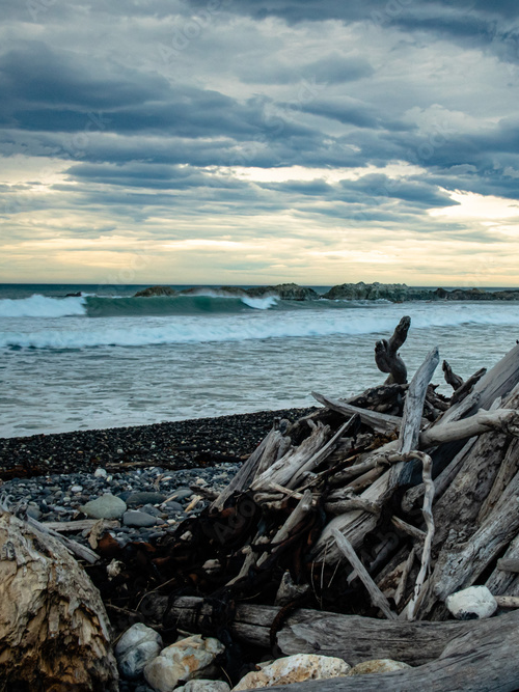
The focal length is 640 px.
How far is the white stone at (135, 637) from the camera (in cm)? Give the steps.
Edge pixels: (113, 650), (162, 639)
True size ≈ 27.2 cm
Size in the image = sqrt((162 - 113)^2 + (650 - 639)^2) = 50 px
Depth = focal length * true size / size in the image = 640 * 27.2 / 50 = 348.2 cm
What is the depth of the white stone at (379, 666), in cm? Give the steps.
Edge pixels: (349, 672), (410, 666)
True size ≈ 27.8 cm
Size in the image = sqrt((410 - 349)^2 + (672 - 666)^2) = 61 px
Depth = focal length * true size / size in the image = 640 * 27.8 / 61 = 291.7 cm
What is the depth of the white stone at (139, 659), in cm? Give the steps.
Edge pixels: (151, 640), (122, 677)
True size ≈ 25.5 cm
Size in the image = sqrt((151 - 122)^2 + (677 - 640)^2) = 47 px
Depth = focal length * true size / size in the image = 640 * 25.5 / 47 = 347.2 cm
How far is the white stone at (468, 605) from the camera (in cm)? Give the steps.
Edge pixels: (445, 602), (497, 602)
True size ≈ 24.0 cm
Size in the image = 497 - 445 = 52 px
Depth = focal length * true size / size in the image = 640 * 24.0 / 52 = 295.4 cm
